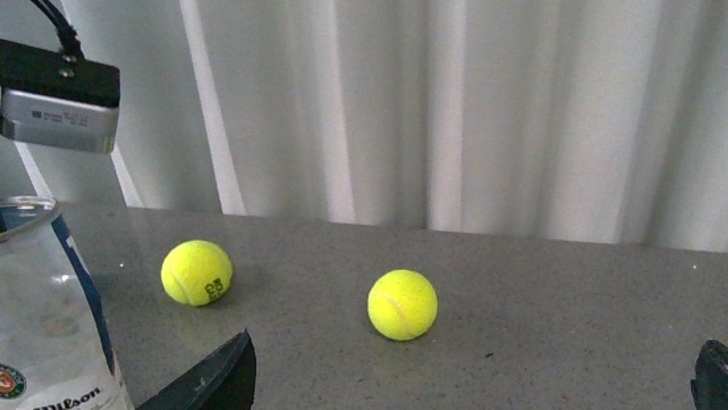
Compared with the jaws, the ball at (403, 299) is off to the left.
In the gripper's forward direction, the gap from the tips to the ball at (403, 299) measures 32.6 centimetres.
